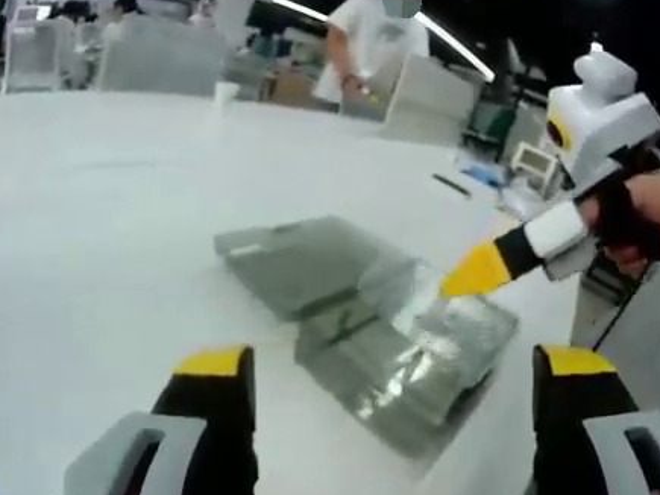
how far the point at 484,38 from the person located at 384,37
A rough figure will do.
4.20 m

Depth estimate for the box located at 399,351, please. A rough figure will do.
0.26 m

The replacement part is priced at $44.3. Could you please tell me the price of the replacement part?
The replacement part is priced at $44.3.

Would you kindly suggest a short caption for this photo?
Shiny grey items on a white table

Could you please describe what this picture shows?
A gripper's black and yellow fingers are over a white table with shiny, greyish, plastic-looking flat items on it, while a similar yellow-tipped device is held at the right and a person in a white shirt stands in the background.

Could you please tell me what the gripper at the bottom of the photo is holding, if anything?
Nothing; its fingers are open

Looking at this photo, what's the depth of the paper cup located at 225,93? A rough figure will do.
0.82 m

